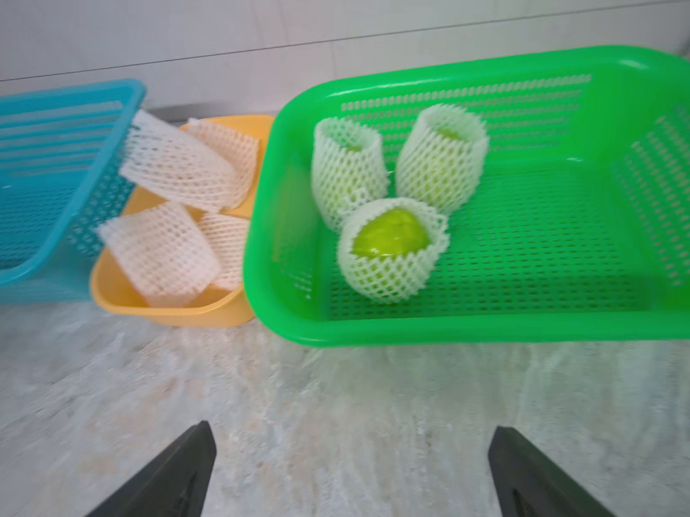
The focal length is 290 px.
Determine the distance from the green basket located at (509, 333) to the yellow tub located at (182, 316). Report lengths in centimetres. 24.0
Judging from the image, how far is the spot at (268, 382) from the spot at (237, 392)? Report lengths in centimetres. 3.0
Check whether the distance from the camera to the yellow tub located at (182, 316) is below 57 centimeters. yes
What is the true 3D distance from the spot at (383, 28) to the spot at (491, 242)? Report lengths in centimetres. 30.5
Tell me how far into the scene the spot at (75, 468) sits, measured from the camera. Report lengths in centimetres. 25.2
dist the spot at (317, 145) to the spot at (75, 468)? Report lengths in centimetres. 34.8
